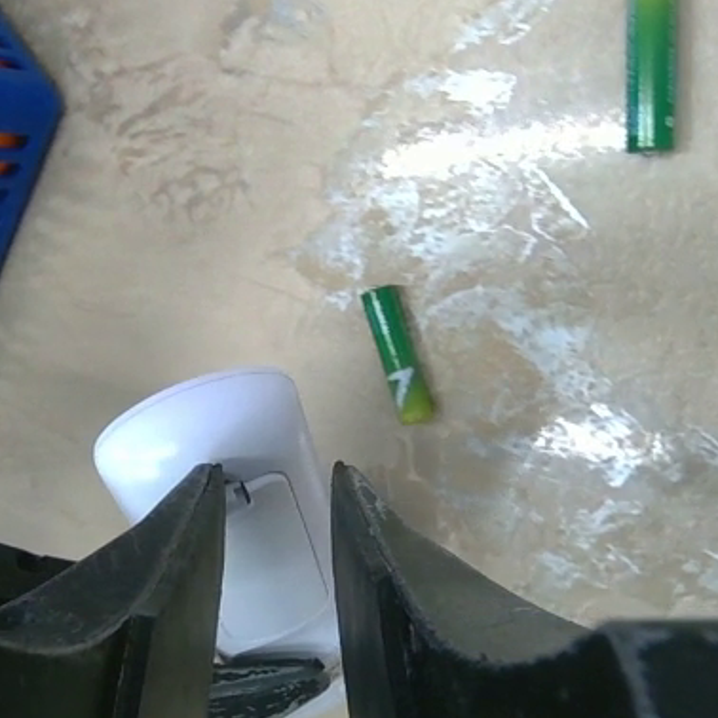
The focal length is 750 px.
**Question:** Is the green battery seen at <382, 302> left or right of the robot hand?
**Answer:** Right, no doubt.

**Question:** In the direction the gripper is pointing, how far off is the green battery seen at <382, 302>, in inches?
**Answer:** About 3 inches.

